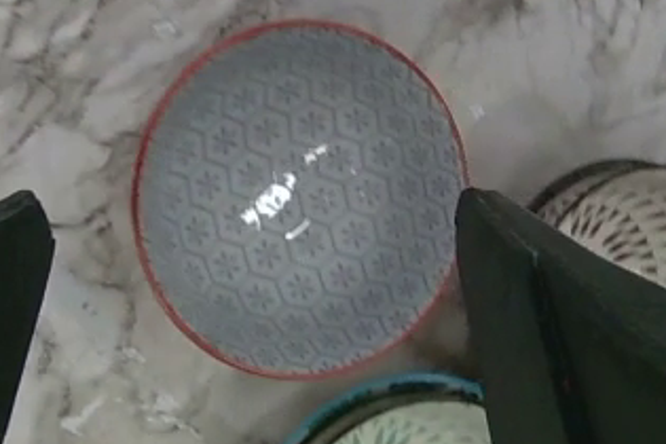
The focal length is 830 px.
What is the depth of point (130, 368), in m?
0.33
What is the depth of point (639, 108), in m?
0.39
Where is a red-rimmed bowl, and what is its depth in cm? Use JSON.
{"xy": [299, 178], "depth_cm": 28.5}
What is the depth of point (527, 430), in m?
0.11
